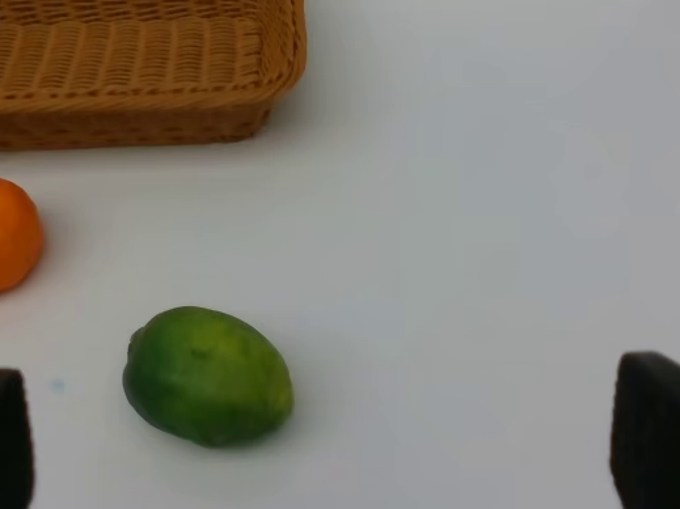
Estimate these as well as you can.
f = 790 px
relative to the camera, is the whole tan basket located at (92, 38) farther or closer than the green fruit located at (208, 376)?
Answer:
farther
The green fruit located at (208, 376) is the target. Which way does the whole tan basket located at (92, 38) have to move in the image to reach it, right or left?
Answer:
right
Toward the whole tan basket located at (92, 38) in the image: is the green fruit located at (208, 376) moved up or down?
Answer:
up
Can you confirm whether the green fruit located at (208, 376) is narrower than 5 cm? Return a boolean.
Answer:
false
